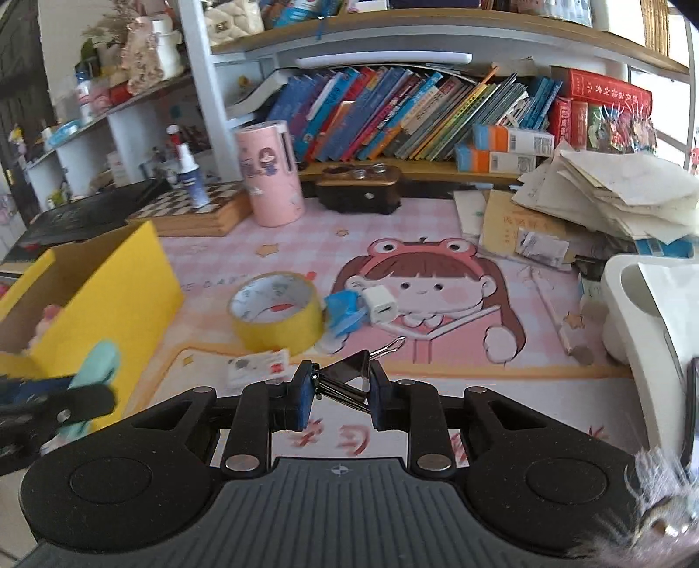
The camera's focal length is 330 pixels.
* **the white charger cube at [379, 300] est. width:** 0.03 meters.
